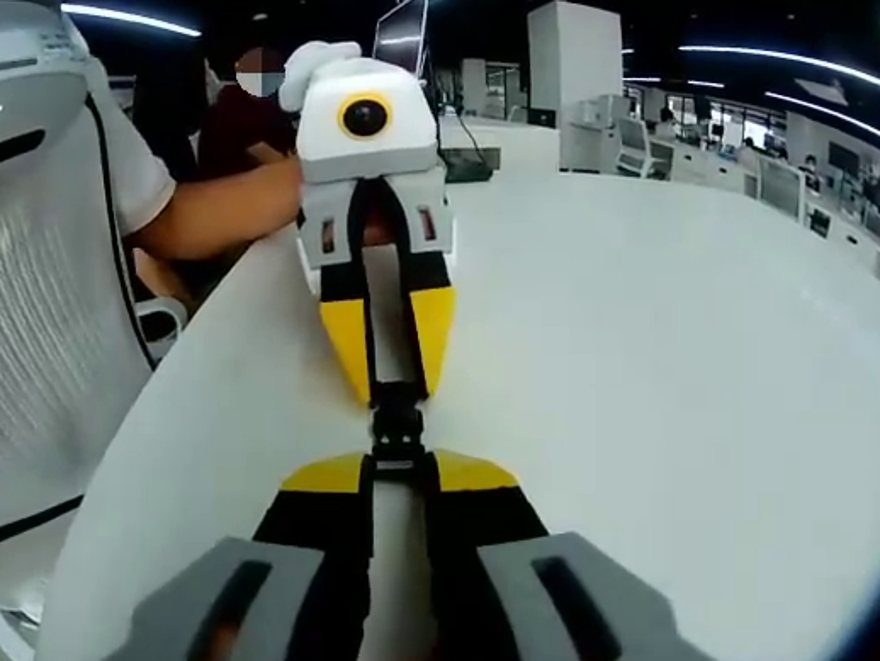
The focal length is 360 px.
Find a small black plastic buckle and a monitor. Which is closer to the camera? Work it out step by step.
Small black plastic buckle: at (398, 451), depth ≈ 12.9 cm
Monitor: at (401, 29), depth ≈ 70.4 cm
Comparison: 12.9 < 70.4
Closer to the camera: small black plastic buckle
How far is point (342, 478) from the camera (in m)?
0.094
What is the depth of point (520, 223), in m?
0.355
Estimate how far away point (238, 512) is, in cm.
10.7
